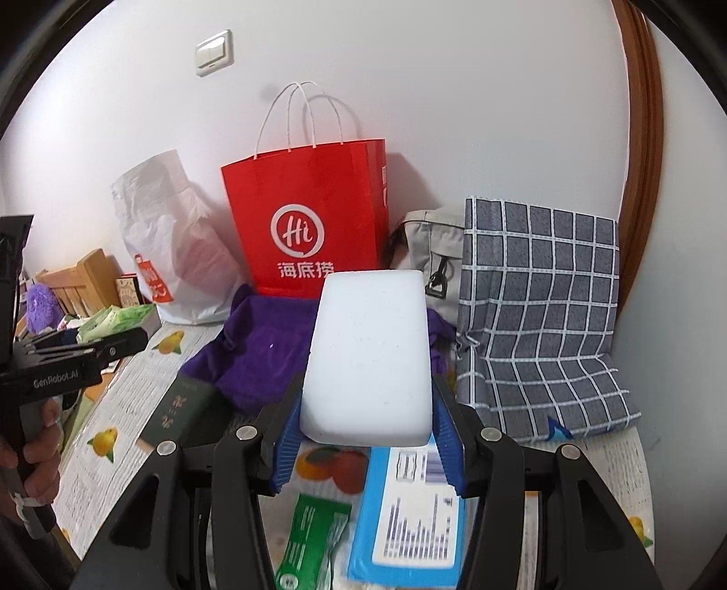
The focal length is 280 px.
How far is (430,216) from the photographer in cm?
36.1

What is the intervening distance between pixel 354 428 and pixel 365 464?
22.1 centimetres

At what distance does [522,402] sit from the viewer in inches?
11.30

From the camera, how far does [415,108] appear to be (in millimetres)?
359

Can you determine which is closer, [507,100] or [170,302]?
[507,100]

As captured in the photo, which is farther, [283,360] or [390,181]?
[390,181]

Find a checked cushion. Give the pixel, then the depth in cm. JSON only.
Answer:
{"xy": [541, 313], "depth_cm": 32.7}

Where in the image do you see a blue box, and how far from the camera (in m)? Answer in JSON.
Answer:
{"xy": [409, 518], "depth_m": 0.177}

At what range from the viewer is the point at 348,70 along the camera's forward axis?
1.080 feet

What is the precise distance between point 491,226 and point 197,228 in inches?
17.90

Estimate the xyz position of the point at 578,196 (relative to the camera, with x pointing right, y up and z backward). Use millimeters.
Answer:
(387, 208, -381)

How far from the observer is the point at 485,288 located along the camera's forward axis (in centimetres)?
31.8

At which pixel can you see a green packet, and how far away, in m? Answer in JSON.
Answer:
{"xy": [309, 540], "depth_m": 0.192}

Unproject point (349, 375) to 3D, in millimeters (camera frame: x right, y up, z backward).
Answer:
(-8, -25, -105)

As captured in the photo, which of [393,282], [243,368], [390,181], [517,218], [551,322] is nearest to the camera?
[393,282]

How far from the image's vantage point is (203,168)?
0.457 m

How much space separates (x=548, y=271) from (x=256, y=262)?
44.3 cm

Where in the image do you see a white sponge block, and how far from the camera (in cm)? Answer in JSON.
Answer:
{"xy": [370, 354], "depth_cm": 10.9}

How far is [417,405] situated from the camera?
3.71 inches

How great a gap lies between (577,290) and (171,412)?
550 millimetres

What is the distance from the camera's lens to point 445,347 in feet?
1.320
